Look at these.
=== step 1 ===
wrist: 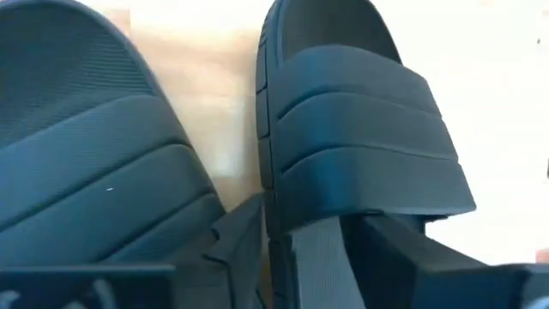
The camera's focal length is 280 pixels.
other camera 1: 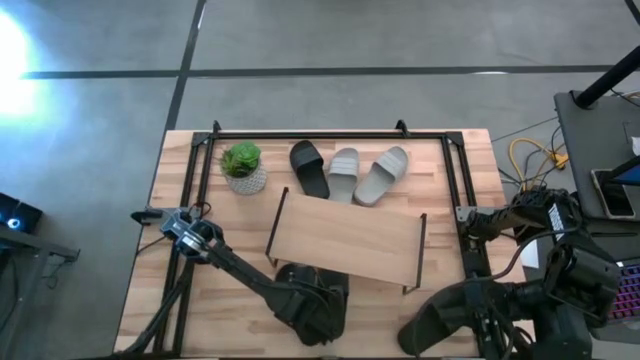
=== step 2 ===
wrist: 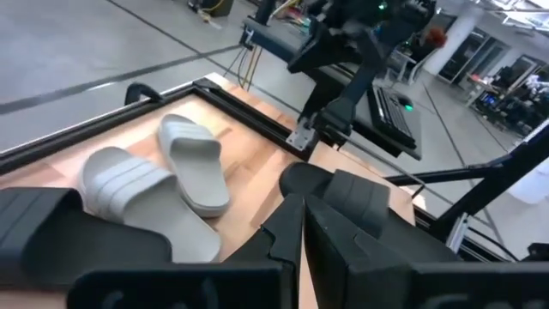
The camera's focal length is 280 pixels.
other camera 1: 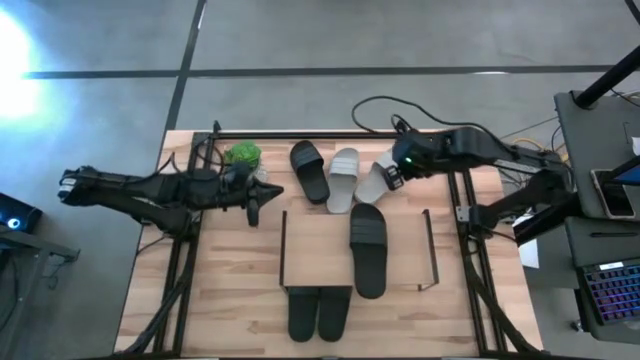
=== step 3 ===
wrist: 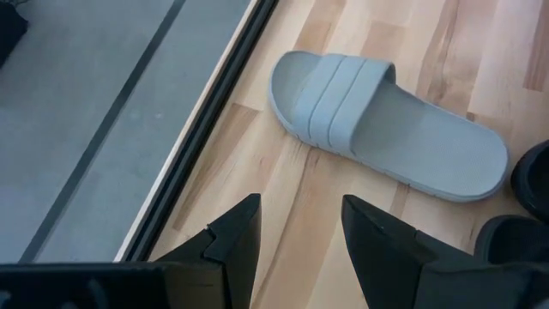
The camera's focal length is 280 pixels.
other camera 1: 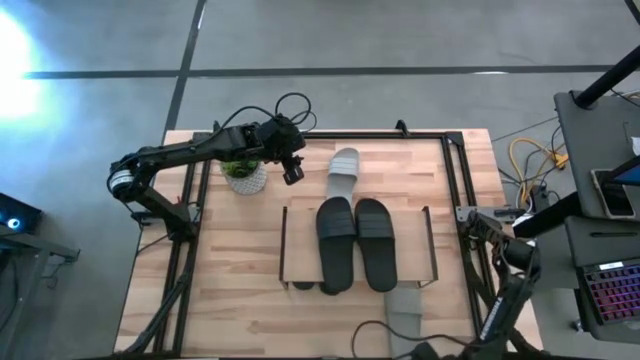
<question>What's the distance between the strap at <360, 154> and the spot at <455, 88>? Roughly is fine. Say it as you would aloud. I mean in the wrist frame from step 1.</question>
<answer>sixteen centimetres</answer>
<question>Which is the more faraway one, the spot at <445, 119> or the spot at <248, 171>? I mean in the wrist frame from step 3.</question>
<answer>the spot at <248, 171></answer>
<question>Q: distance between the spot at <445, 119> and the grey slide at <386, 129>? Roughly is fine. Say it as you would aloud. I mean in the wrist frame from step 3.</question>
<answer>six centimetres</answer>
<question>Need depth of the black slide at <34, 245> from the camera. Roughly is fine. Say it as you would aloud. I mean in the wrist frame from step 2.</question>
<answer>twenty-eight centimetres</answer>
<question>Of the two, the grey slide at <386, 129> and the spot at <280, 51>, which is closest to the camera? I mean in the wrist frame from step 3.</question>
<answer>the grey slide at <386, 129></answer>
